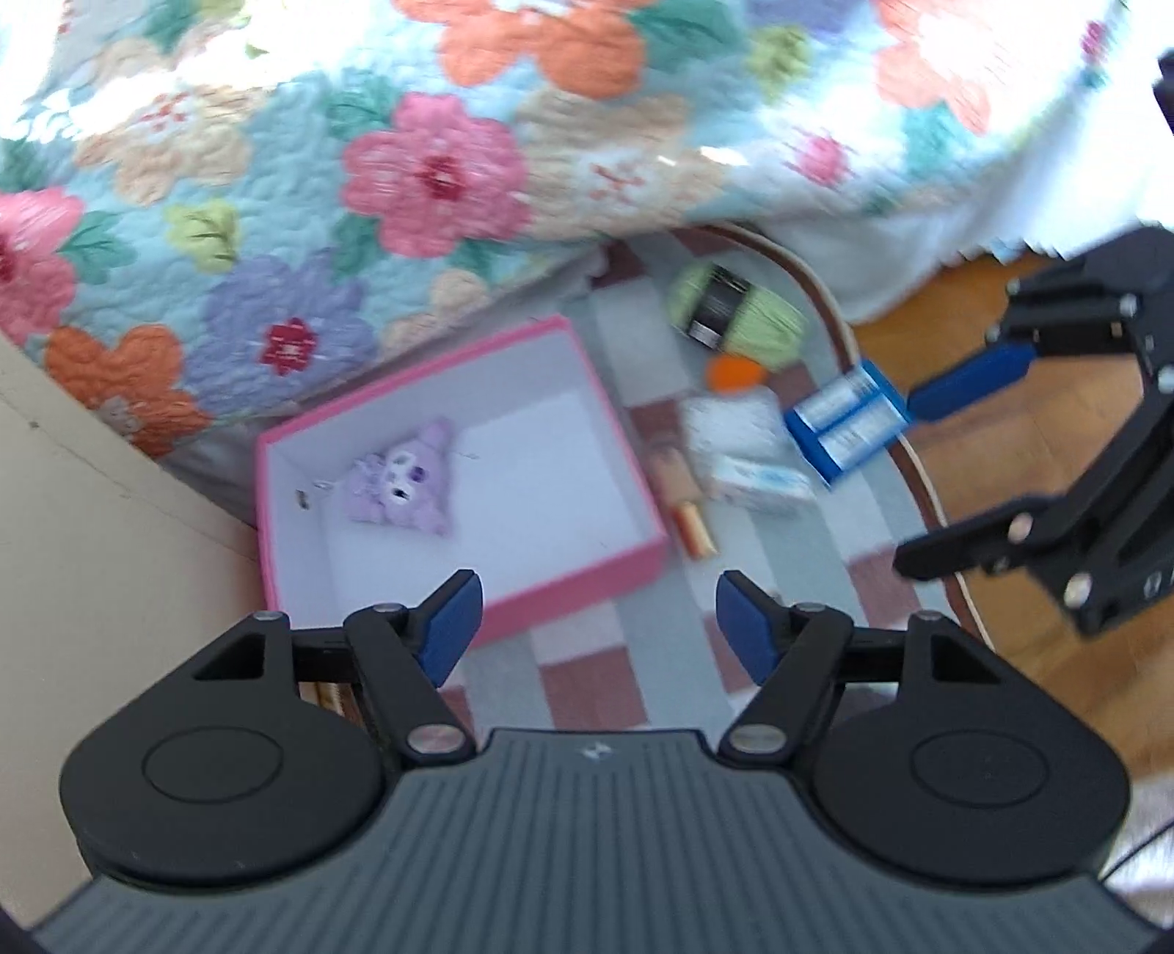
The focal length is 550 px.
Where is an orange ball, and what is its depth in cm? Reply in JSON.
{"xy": [734, 370], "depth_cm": 46.3}
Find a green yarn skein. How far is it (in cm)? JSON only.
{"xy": [734, 312], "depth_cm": 44.7}
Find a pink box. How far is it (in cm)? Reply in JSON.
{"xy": [469, 469], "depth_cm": 48.0}
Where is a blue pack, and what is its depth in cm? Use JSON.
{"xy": [848, 421], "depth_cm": 45.3}
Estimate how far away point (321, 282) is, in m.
0.363
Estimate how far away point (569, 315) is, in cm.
51.4
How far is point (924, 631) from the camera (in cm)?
7.5
